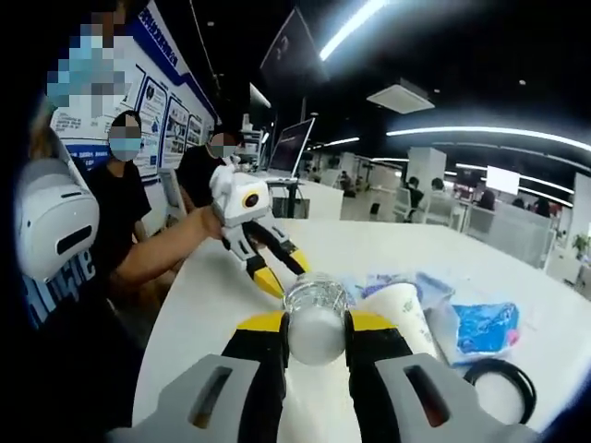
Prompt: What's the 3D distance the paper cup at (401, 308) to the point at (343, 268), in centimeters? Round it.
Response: Close to 24 cm.

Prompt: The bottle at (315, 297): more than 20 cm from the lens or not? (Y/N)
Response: N

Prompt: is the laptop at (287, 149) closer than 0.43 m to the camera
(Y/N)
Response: N

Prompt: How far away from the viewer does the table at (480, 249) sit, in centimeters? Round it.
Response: Depth: 61 cm.

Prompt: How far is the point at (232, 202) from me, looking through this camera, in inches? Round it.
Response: That's 10 in.

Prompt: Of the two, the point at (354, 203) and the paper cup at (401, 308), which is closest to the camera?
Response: The paper cup at (401, 308) is the nearer one.

